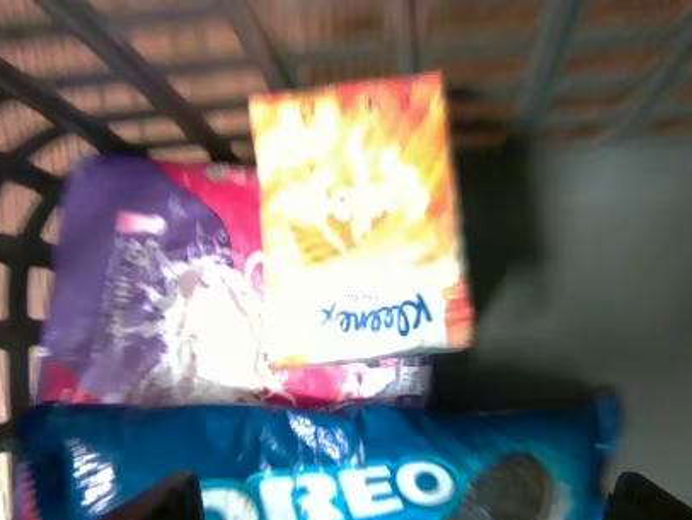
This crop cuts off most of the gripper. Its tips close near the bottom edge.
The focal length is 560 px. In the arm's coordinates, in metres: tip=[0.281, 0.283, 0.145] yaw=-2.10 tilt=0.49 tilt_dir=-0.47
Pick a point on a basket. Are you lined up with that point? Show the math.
Basket: pixel (5, 86)
Where the gripper would land: (405, 431)
Error right in the image ~ -0.104 m
Error up in the image ~ 0.093 m
Image right, in the arm's axes = (cos(yaw), sin(yaw)) = (cos(-2.10), sin(-2.10)) = (-0.505, -0.863)
Image up, in the arm's axes = (-sin(yaw), cos(yaw)) = (0.863, -0.505)
Move = error right * image right + error up * image up = -0.104 * (-0.505, -0.863) + 0.093 * (0.863, -0.505) = (0.133, 0.043) m
Goal = tip + move = (0.281, 0.283) + (0.133, 0.043) = (0.414, 0.326) m
Length of the move = sqrt(0.133**2 + 0.043**2) = 0.140 m
Lined up (within 0.02 m)? 0.140 >= 0.02, so no
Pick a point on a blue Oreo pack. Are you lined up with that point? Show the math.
Blue Oreo pack: pixel (372, 500)
Where the gripper would land: (405, 431)
Error right in the image ~ -0.009 m
Error up in the image ~ -0.019 m
Image right, in the arm's axes = (cos(yaw), sin(yaw)) = (cos(-2.10), sin(-2.10)) = (-0.505, -0.863)
Image up, in the arm's axes = (-sin(yaw), cos(yaw)) = (0.863, -0.505)
Move = error right * image right + error up * image up = -0.009 * (-0.505, -0.863) + (-0.019) * (0.863, -0.505) = (-0.012, 0.017) m
Goal = tip + move = (0.281, 0.283) + (-0.012, 0.017) = (0.269, 0.300) m
Length of the move = sqrt((-0.012)**2 + 0.017**2) = 0.021 m
Lined up (within 0.02 m)? 0.021 >= 0.02, so no
